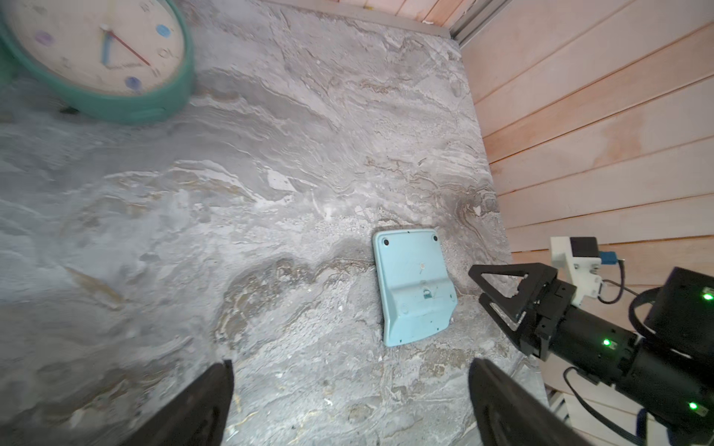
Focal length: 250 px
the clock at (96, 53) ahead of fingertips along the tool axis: 18 cm.
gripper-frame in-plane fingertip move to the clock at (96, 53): 20 cm to the left / 12 cm up.
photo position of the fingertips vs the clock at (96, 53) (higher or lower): Lower.
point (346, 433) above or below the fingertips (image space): Below.
